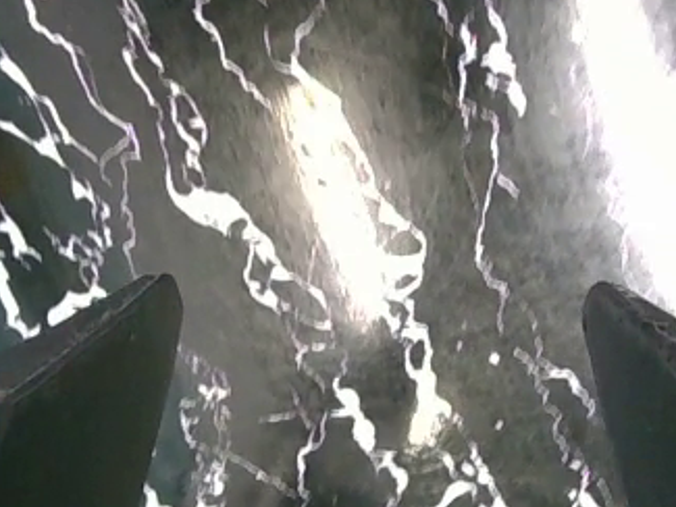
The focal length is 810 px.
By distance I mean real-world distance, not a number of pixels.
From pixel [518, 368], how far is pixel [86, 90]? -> They're about 0.206 metres apart.
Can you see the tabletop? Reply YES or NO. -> YES.
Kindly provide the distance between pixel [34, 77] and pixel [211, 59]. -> approx 0.073 metres
